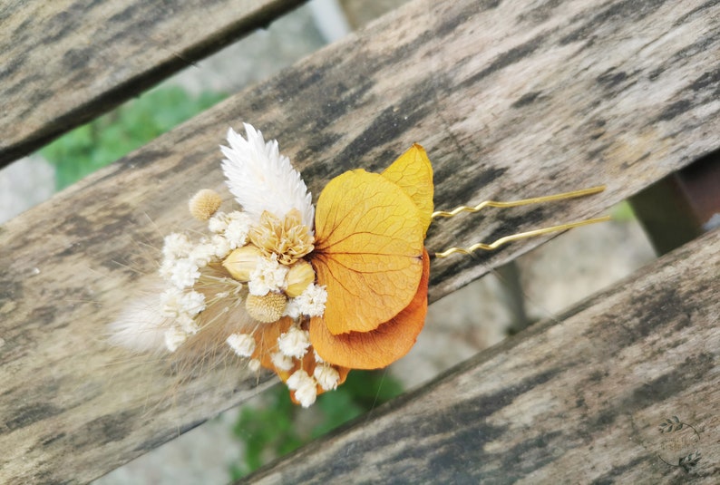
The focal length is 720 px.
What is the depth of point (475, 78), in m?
0.204
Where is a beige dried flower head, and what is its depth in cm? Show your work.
Pixel: (282, 237)
Endpoints: (251, 228), (313, 246)
Size in pixels = sqrt((313 - 251)^2 + (246 - 228)^2) = 65 px
Physical size: about 1.6 cm
Distance = focal length * physical size / size in pixels = 720 * 1.6 / 65 = 17.7 cm
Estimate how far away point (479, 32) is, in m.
0.204
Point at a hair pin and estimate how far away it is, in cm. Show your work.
Pixel: (299, 269)
Endpoints: (111, 327), (600, 189)
Size in pixels = sqrt((600 - 111)^2 + (327 - 189)^2) = 508 px
Physical size: about 12.6 cm
Distance = focal length * physical size / size in pixels = 720 * 12.6 / 508 = 17.9 cm
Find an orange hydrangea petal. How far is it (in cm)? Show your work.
Pixel: (366, 251)
Endpoints: (364, 331), (368, 173)
Size in pixels = sqrt((368 - 364)^2 + (331 - 173)^2) = 158 px
Physical size: about 3.8 cm
Distance = focal length * physical size / size in pixels = 720 * 3.8 / 158 = 17.3 cm
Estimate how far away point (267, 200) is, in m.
0.180
